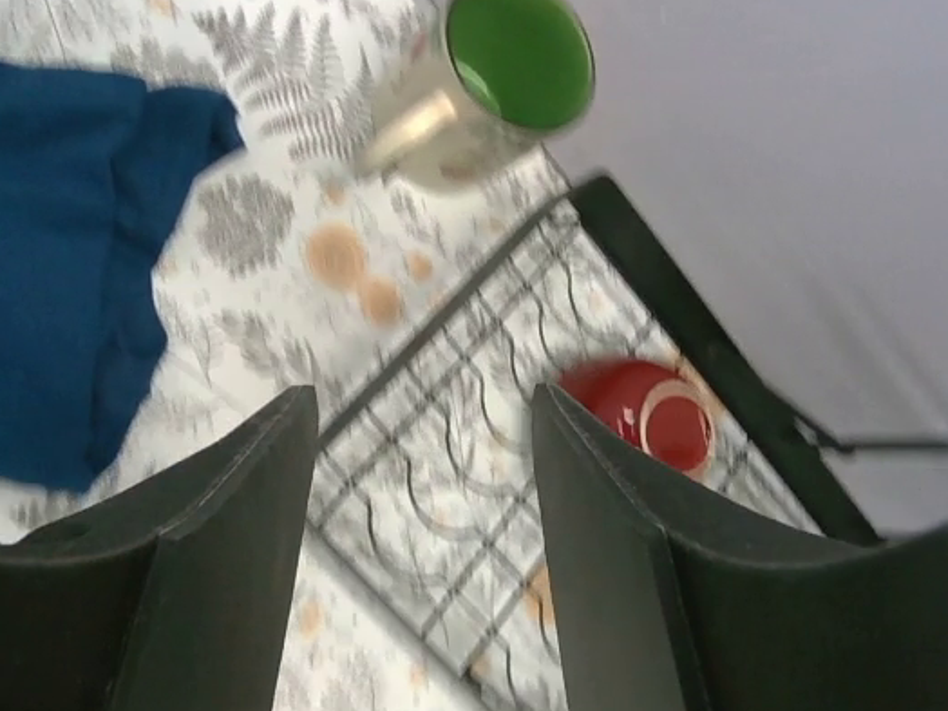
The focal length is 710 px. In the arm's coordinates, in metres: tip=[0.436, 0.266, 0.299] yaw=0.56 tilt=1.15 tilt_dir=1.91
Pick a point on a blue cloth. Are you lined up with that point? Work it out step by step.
Blue cloth: at (8, 339)
Going straight down, the gripper lands at: (214, 445)
Gap right in the image ≈ -0.107 m
Gap up in the image ≈ 0.051 m
Image right, in the arm's axes = (cos(yaw), sin(yaw)) = (cos(0.56), sin(0.56)) = (0.847, 0.531)
Image up, in the arm's axes = (-sin(yaw), cos(yaw)) = (-0.531, 0.847)
Move = gap right × image right + gap up × image up = -0.107 × (0.847, 0.531) + 0.051 × (-0.531, 0.847) = (-0.118, -0.014) m
Goal = tip + move = (0.436, 0.266) + (-0.118, -0.014) = (0.318, 0.252) m
Length of the move = √((-0.118)² + (-0.014)²) = 0.119 m
Lined up (within 0.02 m)? 0.119 ≥ 0.02, so no
